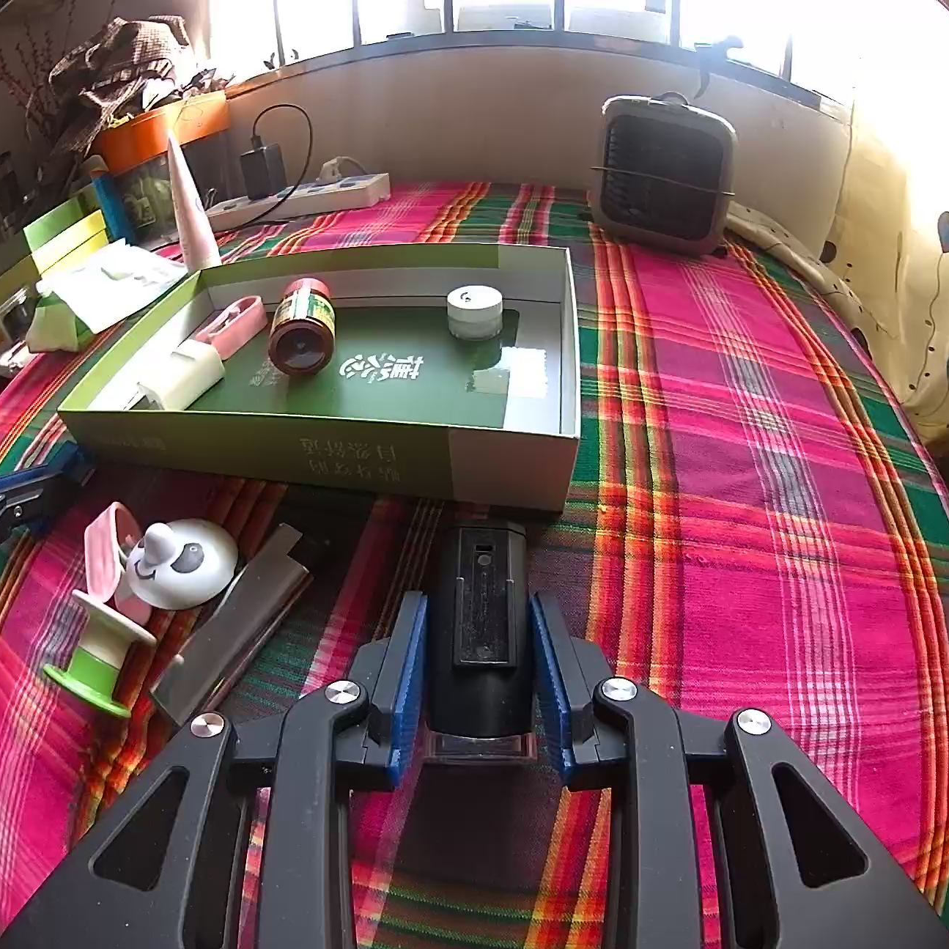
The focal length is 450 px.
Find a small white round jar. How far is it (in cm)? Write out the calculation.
Pixel: (475, 311)
Edge pixels: (447, 313), (502, 313)
Span in pixels = 502 - 447 = 55 px
Real span ≈ 2.6 cm
Depth = focal length · real span / span in pixels = 450 · 2.6 / 55 = 21.3 cm
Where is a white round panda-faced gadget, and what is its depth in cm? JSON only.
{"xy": [180, 560], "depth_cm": 11.7}
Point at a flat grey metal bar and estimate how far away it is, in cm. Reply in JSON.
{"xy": [228, 623], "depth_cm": 11.6}
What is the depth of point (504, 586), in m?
0.11
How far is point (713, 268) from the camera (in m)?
0.30
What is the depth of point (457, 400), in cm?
18.6
